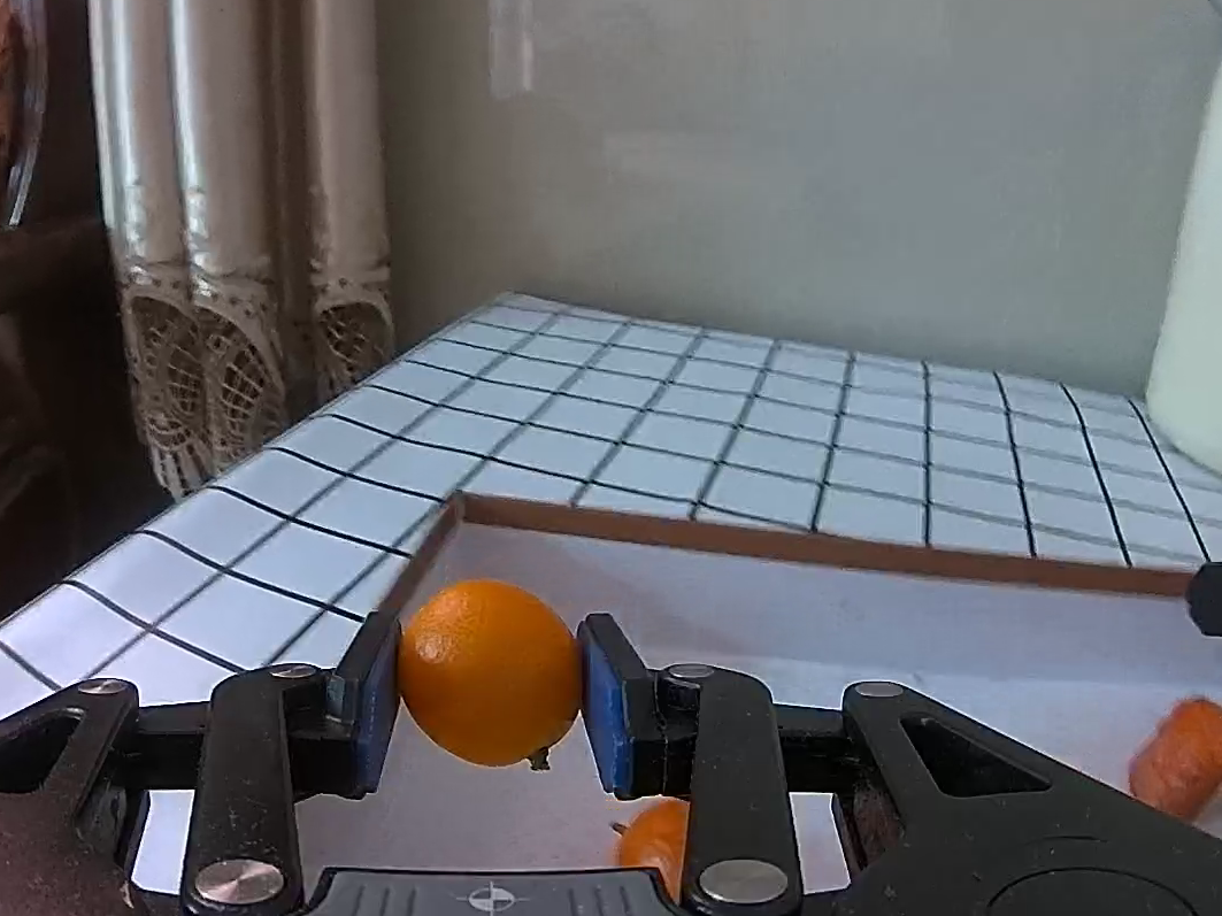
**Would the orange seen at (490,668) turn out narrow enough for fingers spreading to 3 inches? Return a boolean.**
True

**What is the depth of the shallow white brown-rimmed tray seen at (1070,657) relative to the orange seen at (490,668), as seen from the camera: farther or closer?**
Farther.

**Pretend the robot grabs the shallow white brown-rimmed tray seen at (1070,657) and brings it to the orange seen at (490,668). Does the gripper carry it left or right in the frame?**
Left.

